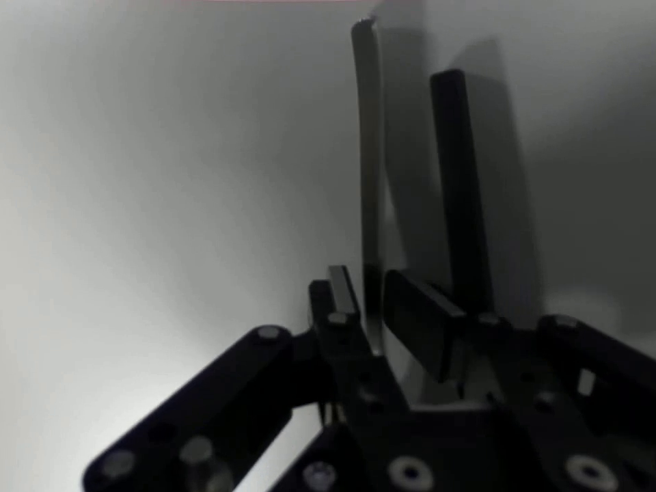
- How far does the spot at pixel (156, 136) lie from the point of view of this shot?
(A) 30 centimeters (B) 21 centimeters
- (B) 21 centimeters
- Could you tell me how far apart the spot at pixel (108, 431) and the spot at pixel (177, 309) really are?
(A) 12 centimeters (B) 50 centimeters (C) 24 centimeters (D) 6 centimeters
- (A) 12 centimeters
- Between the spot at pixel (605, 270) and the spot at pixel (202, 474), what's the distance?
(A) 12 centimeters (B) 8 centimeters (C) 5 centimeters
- (A) 12 centimeters
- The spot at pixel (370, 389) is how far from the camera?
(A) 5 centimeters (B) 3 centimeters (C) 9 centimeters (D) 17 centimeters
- (C) 9 centimeters
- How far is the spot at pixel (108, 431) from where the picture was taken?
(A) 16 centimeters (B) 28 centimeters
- (B) 28 centimeters
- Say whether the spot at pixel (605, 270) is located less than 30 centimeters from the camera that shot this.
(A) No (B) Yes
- (B) Yes
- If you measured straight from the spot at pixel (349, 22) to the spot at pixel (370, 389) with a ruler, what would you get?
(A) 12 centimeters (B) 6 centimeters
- (A) 12 centimeters
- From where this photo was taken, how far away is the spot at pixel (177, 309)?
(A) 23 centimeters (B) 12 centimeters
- (A) 23 centimeters
